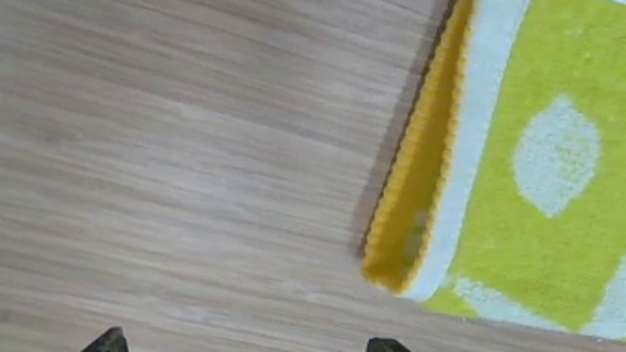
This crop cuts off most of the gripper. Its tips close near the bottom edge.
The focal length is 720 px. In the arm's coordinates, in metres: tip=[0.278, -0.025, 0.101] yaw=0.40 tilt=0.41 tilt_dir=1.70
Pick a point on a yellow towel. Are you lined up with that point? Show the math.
Yellow towel: at (623, 167)
Going straight down, the gripper lands at: (220, 181)
Gap right in the image ≈ 0.131 m
Gap up in the image ≈ 0.002 m
Image right, in the arm's axes = (cos(yaw), sin(yaw)) = (cos(0.40), sin(0.40)) = (0.921, 0.389)
Image up, in the arm's axes = (-sin(yaw), cos(yaw)) = (-0.389, 0.921)
Move = gap right * image right + gap up * image up = 0.131 * (0.921, 0.389) + 0.002 * (-0.389, 0.921) = (0.120, 0.053) m
Goal = tip + move = (0.278, -0.025) + (0.120, 0.053) = (0.398, 0.028) m
Distance to move = sqrt(0.120^2 + 0.053^2) = 0.131 m
Lined up (within 0.02 m)? 0.131 >= 0.02, so no
